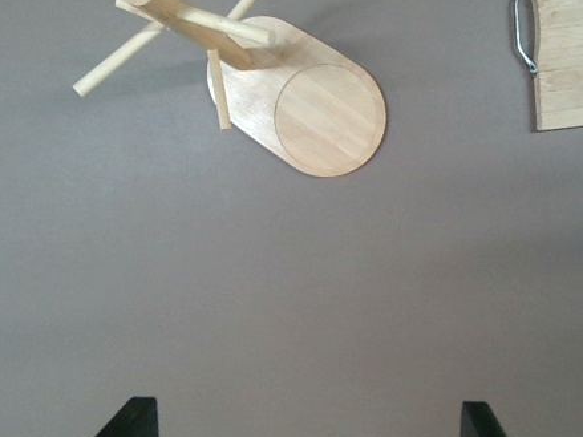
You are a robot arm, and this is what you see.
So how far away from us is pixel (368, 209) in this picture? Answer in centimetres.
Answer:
61.4
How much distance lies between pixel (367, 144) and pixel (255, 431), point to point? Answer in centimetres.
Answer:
39.5
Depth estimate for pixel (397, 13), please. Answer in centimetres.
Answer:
58.0
